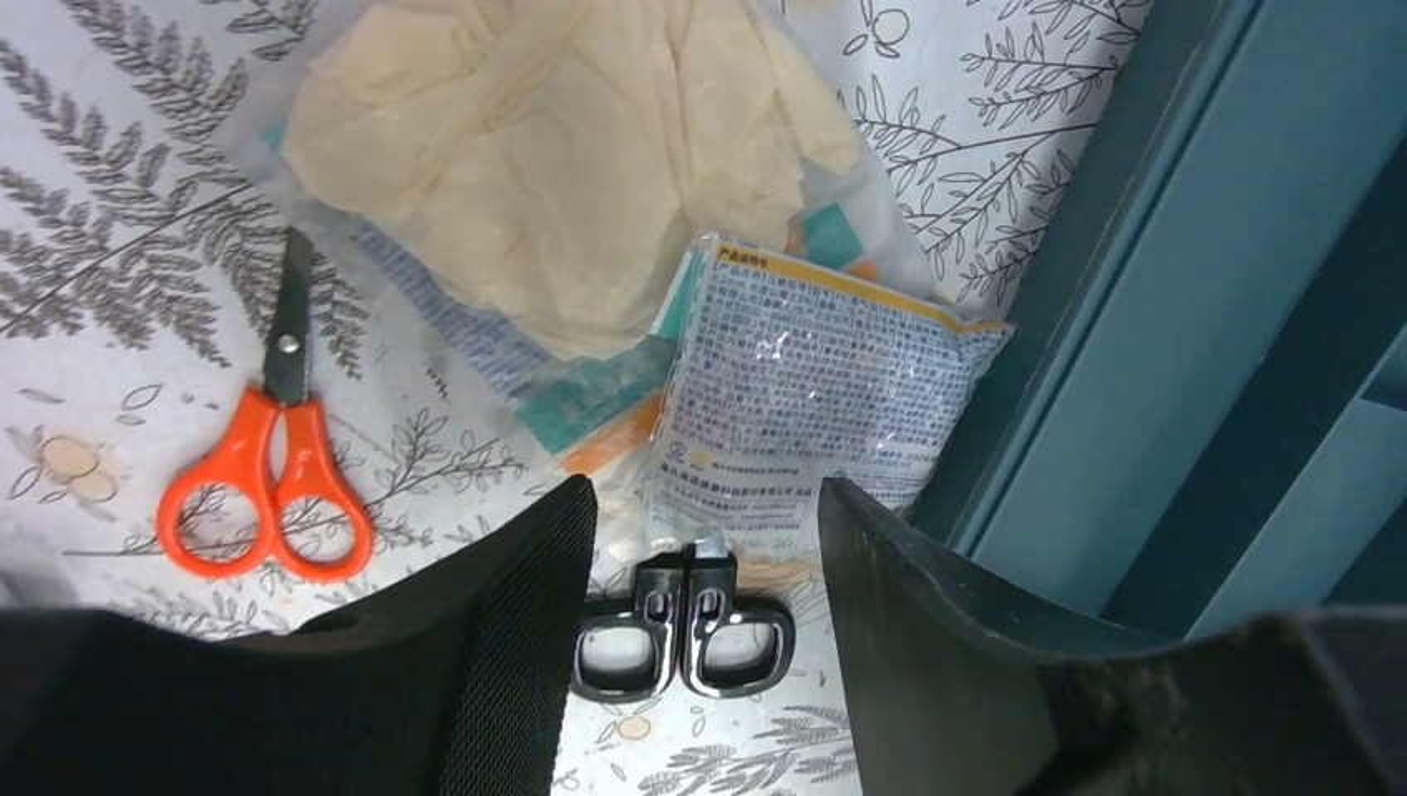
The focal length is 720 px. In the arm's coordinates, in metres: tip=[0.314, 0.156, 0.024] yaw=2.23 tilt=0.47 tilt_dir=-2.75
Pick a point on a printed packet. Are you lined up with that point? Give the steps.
Printed packet: at (805, 390)
Going straight down, the gripper lands at: (706, 493)
Error right in the picture ≈ 0.021 m
Error up in the picture ≈ 0.020 m
Picture right, in the arm's axes = (cos(yaw), sin(yaw)) = (cos(2.23), sin(2.23)) = (-0.612, 0.790)
Picture up, in the arm's axes = (-sin(yaw), cos(yaw)) = (-0.790, -0.612)
Move = error right × picture right + error up × picture up = 0.021 × (-0.612, 0.790) + 0.020 × (-0.790, -0.612) = (-0.029, 0.004) m
Target = tip + move = (0.314, 0.156) + (-0.029, 0.004) = (0.285, 0.160) m
Distance to move = √((-0.029)² + 0.004²) = 0.029 m
Lined up (within 0.02 m)? 0.029 ≥ 0.02, so no
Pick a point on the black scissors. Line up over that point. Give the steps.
Black scissors: at (684, 639)
Going straight down, the gripper lands at: (706, 493)
Error right in the picture ≈ -0.004 m
Error up in the picture ≈ -0.056 m
Picture right, in the arm's axes = (cos(yaw), sin(yaw)) = (cos(2.23), sin(2.23)) = (-0.612, 0.790)
Picture up, in the arm's axes = (-sin(yaw), cos(yaw)) = (-0.790, -0.612)
Move = error right × picture right + error up × picture up = -0.004 × (-0.612, 0.790) + (-0.056) × (-0.790, -0.612) = (0.047, 0.031) m
Target = tip + move = (0.314, 0.156) + (0.047, 0.031) = (0.361, 0.187) m
Distance to move = √(0.047² + 0.031²) = 0.056 m
Lined up before the move (within 0.02 m)? 0.056 ≥ 0.02, so no
